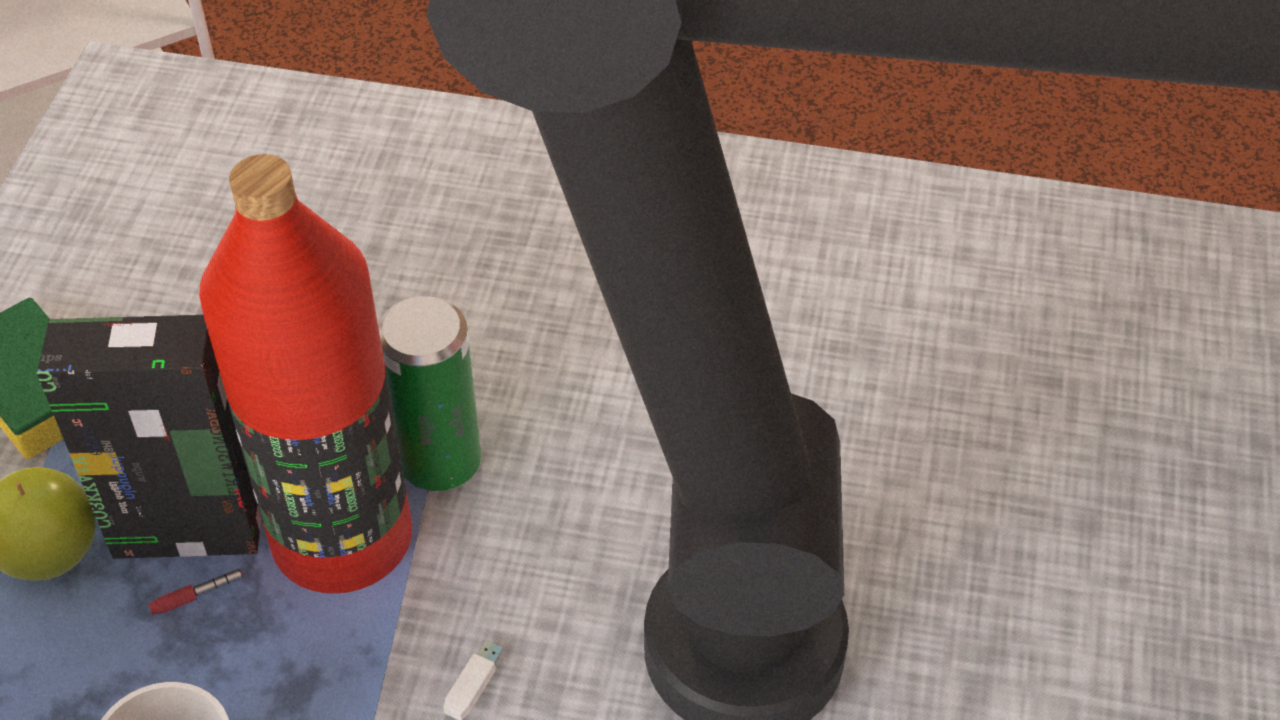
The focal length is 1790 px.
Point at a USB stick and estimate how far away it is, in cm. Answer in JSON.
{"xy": [472, 681], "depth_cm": 103.9}
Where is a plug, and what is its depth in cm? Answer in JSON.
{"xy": [191, 592], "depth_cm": 107.6}
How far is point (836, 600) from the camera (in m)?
0.922
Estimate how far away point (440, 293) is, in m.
1.242
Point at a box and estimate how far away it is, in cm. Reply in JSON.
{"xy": [151, 434], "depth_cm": 100.7}
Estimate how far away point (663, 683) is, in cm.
102.2
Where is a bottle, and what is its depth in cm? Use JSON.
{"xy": [306, 385], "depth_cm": 93.3}
